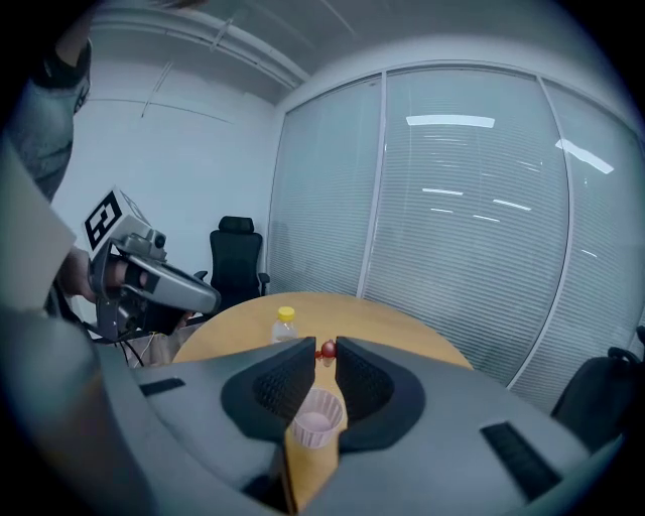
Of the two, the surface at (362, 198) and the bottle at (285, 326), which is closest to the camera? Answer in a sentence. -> The bottle at (285, 326) is in front.
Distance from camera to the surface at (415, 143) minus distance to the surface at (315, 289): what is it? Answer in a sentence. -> I'd say -55.5 centimeters.
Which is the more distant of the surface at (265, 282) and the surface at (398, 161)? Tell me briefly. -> the surface at (265, 282)
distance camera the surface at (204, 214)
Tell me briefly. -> Roughly 125.0 centimeters.
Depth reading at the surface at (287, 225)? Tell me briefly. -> 137.8 centimeters, roughly.
